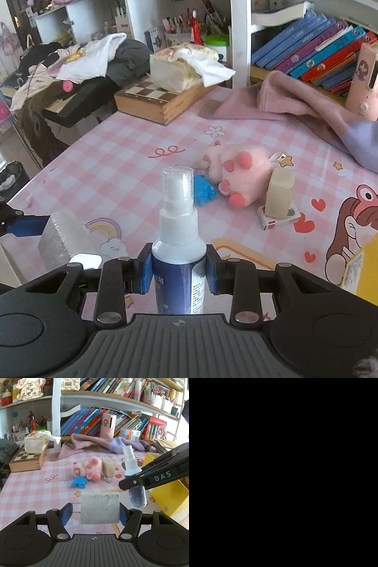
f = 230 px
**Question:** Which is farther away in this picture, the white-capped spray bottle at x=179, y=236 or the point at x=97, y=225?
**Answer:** Of the white-capped spray bottle at x=179, y=236 and the point at x=97, y=225, the more remote from the camera is the point at x=97, y=225.

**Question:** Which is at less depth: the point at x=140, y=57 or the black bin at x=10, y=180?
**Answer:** Measured from the camera, the closer of the point at x=140, y=57 and the black bin at x=10, y=180 is the point at x=140, y=57.

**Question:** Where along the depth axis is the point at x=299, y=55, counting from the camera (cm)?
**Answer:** Seen from the camera, the point at x=299, y=55 lies at a depth of 45.5 centimeters.

